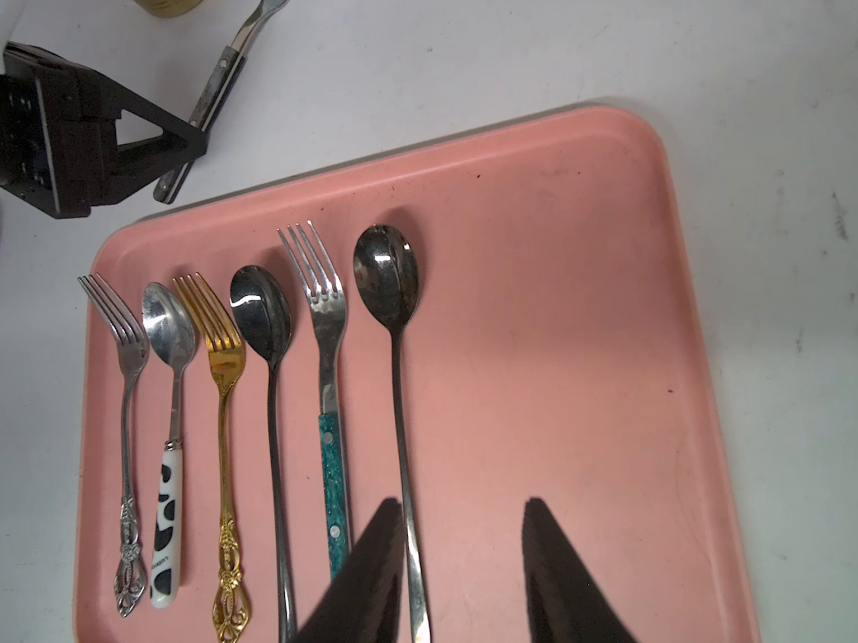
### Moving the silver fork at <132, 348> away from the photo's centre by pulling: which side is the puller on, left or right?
Left

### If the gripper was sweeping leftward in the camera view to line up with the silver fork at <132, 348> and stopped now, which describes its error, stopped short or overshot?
Stopped short

